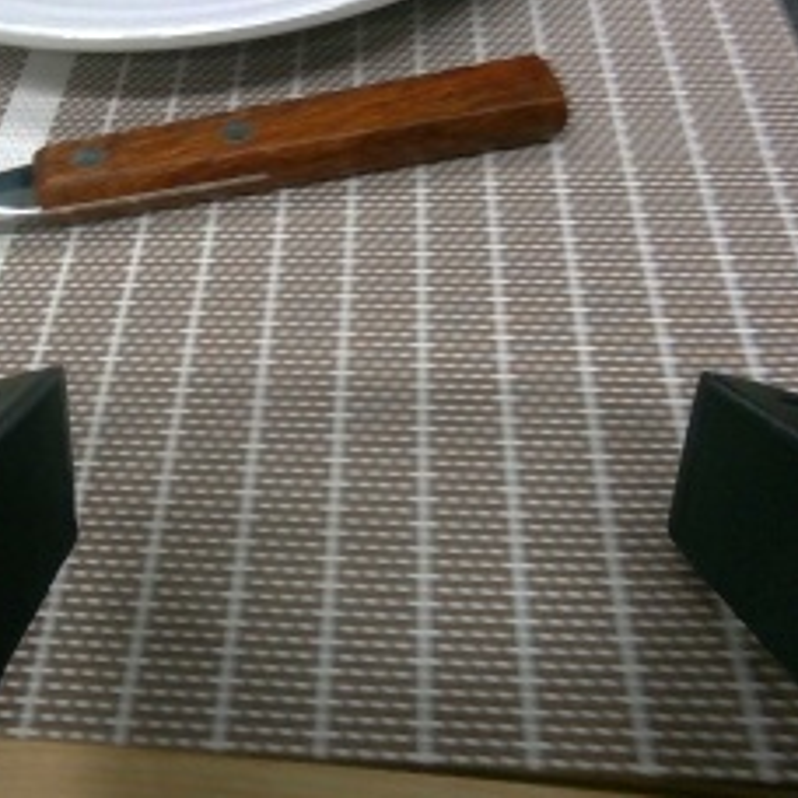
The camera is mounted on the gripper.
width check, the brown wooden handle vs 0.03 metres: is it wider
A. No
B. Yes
A
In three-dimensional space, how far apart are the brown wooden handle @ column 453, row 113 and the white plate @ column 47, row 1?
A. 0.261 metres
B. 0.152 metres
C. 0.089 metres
C
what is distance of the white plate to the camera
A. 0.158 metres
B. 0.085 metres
A
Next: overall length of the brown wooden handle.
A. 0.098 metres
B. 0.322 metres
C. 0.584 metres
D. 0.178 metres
A
